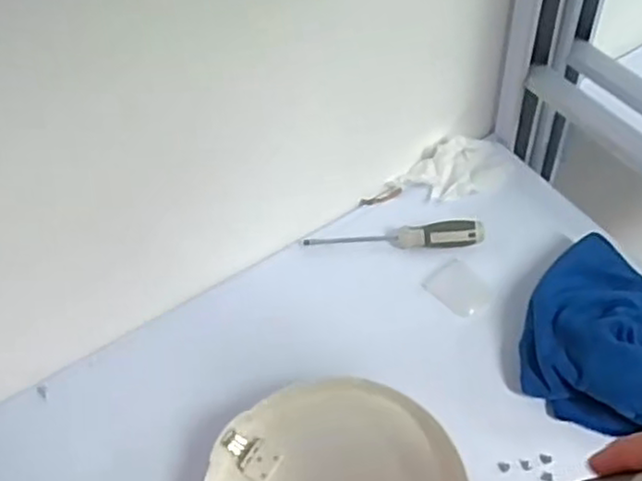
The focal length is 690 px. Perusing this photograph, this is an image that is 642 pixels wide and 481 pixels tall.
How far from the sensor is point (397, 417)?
0.56m

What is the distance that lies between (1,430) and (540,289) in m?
0.52

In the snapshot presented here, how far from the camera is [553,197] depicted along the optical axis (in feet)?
2.45

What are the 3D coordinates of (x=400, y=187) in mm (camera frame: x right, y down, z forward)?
(90, -60, 780)

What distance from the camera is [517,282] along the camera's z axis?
0.69m

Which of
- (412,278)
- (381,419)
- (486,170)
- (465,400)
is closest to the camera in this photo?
(381,419)

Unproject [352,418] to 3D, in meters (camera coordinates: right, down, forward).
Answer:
(0.026, 0.147, 0.570)

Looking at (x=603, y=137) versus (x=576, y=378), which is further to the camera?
(x=603, y=137)

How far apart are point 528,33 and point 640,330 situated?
309mm

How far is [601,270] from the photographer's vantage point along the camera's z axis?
64.8cm

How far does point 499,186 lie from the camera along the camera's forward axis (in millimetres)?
753

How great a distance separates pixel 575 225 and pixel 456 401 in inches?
8.98

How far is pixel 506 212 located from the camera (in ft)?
2.39

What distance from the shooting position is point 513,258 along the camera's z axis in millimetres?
699

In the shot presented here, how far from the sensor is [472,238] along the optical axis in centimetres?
70.8

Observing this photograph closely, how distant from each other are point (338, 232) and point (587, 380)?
0.974 ft

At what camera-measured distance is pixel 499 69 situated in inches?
29.61

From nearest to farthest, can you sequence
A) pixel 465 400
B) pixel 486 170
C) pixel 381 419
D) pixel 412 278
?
pixel 381 419, pixel 465 400, pixel 412 278, pixel 486 170

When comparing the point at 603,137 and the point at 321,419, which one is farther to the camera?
the point at 603,137

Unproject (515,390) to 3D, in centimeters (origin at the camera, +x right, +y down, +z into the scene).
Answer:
(17.7, 13.6, 62.7)

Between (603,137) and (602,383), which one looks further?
(603,137)

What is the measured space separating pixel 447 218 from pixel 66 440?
43.8cm

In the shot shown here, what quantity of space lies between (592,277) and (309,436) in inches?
11.85
